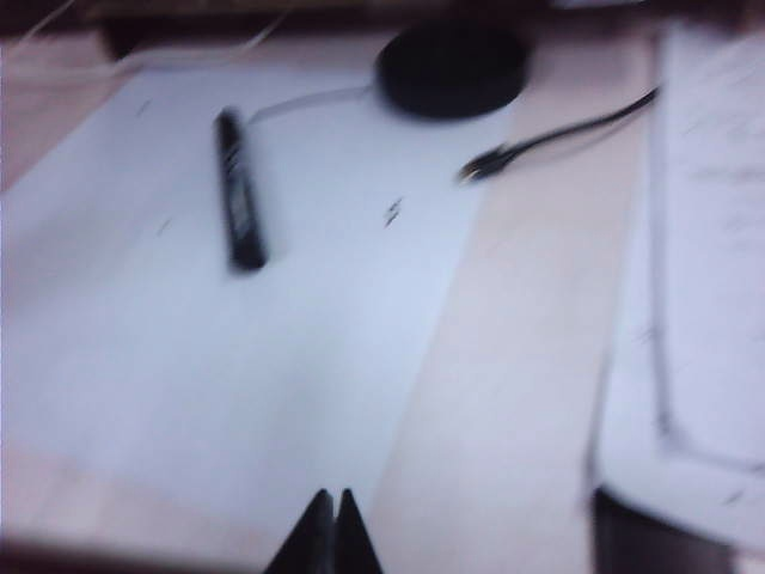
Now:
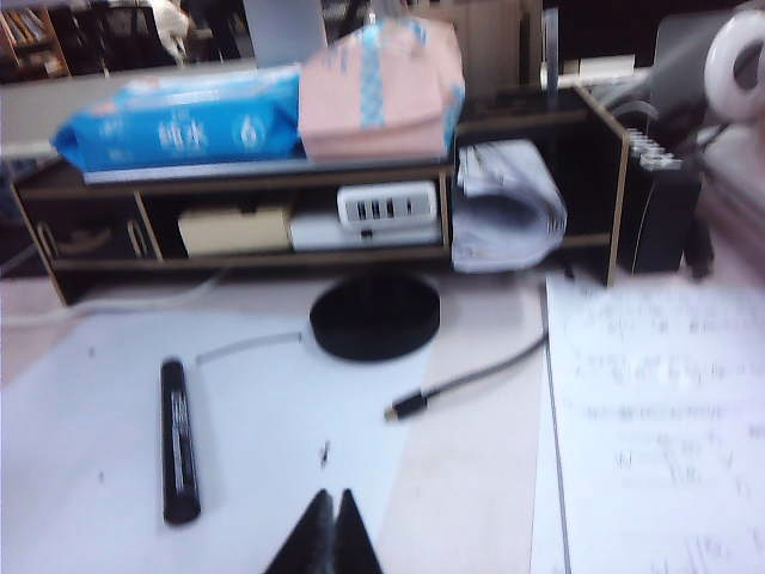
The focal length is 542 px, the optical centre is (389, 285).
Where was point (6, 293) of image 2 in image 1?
[52, 51]
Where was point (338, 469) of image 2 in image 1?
[407, 228]
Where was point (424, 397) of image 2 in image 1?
[505, 155]
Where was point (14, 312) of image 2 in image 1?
[62, 70]
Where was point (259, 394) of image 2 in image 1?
[321, 152]
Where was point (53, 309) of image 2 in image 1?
[100, 64]
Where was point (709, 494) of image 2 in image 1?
out of view
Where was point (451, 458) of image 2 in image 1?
[531, 219]
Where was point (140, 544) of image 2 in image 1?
[209, 287]
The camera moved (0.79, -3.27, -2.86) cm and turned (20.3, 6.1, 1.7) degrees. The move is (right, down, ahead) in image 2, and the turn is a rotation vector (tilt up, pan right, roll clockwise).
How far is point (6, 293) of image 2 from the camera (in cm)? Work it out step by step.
Match in image 1: (52, 51)
Lens distortion: small
Corrected for the turn = (52, 51) rotated by (-20.3, -6.1, -1.7) degrees = (-5, 258)
Disparity in y = 258 - 293 = -35 px
Pixels from centre = 258 - 285 = -27 px
Depth = (focal length * move down - pixels from centre * move ahead) / disparity = (542 * (-3.27) - (-27) * (-2.86)) / (-35) = (-1772.34 - 77.22) / (-35) = -1849.56 / (-35) = 52.8 cm
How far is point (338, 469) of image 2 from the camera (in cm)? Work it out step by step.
Match in image 1: (407, 228)
Lens distortion: small
Corrected for the turn = (407, 228) rotated by (-20.3, -6.1, -1.7) degrees = (350, 424)
Disparity in y = 424 - 469 = -45 px
Pixels from centre = 424 - 285 = 139 px
Depth = (focal length * move down - pixels from centre * move ahead) / disparity = (542 * (-3.27) - 139 * (-2.86)) / (-45) = (-1772.34 - (-397.54)) / (-45) = -1374.8 / (-45) = 30.6 cm
